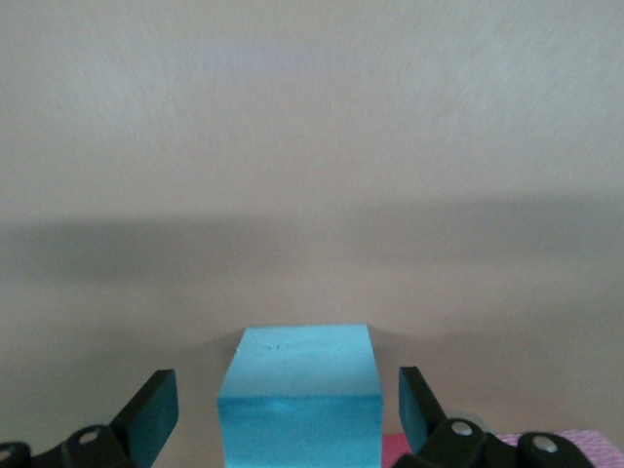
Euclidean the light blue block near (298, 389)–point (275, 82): 5 inches
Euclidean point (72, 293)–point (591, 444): 11 inches
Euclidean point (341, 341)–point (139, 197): 5 inches
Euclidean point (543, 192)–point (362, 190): 3 inches
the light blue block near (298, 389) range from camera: 5 inches
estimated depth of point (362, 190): 7 inches
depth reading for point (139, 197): 7 inches
